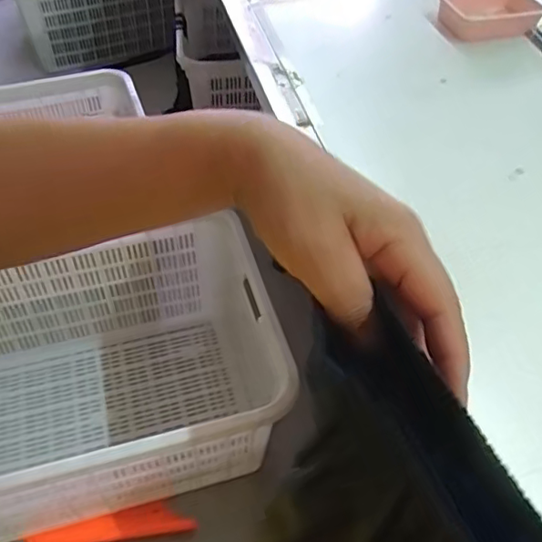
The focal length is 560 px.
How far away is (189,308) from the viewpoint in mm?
1516

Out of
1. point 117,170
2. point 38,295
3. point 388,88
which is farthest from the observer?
point 38,295

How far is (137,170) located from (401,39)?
92.0 cm

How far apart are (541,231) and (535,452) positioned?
0.993 feet

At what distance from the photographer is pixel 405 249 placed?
0.226 meters

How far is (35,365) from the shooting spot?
1.409 meters

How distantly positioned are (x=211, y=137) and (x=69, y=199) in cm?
8.1

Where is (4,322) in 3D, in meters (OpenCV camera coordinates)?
(-0.643, 0.121, 1.340)

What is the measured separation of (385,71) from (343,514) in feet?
2.846

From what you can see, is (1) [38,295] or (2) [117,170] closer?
(2) [117,170]

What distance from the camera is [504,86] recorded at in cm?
93.9

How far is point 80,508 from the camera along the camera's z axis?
1.186 m

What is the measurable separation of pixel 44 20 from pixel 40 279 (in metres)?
1.276

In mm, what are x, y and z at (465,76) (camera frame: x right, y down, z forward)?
(337, -340, 975)

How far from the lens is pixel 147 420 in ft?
4.558

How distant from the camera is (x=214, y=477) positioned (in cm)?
126.8

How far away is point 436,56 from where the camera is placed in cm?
101.1

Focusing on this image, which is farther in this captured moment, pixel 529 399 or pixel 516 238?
pixel 516 238

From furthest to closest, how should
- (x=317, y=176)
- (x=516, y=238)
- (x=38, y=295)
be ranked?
1. (x=38, y=295)
2. (x=516, y=238)
3. (x=317, y=176)

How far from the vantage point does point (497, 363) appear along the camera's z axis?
595mm

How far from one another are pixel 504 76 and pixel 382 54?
211 mm

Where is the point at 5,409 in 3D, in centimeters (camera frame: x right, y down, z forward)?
(-63.4, 32.8, 133.8)

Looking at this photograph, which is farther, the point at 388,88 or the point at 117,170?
the point at 388,88
